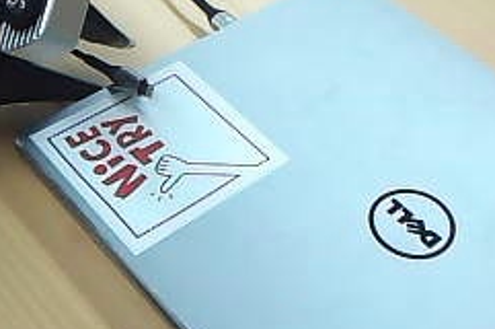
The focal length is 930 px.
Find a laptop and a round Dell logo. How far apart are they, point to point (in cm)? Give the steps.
Laptop: pixel (483, 325), depth: about 39.4 cm
Round Dell logo: pixel (409, 221), depth: about 43.2 cm
Difference across the image: about 4.6 cm
Depth difference = 43.2 - 39.4 = 3.8 cm
Distance = sqrt(difference across the image^2 + depth difference^2) = sqrt(4.6^2 + 3.8^2) = 6.0 cm
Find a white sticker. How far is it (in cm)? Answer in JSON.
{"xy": [155, 161], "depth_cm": 44.7}
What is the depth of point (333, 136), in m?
0.468
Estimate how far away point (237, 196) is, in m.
0.436
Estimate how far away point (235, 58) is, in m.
0.505
